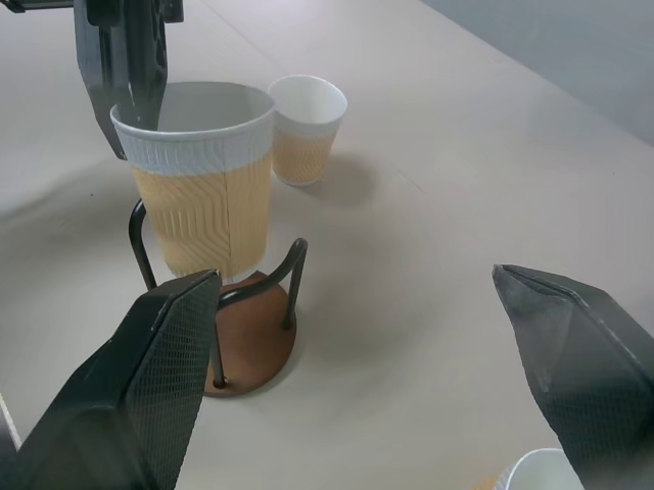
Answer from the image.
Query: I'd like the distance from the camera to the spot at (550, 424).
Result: approximately 81 mm
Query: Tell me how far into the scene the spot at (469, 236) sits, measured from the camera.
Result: approximately 404 mm
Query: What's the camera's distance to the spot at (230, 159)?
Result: approximately 166 mm
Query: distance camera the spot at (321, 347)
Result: approximately 308 mm
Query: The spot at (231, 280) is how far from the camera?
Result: approximately 211 mm
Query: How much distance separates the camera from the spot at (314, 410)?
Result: approximately 282 mm
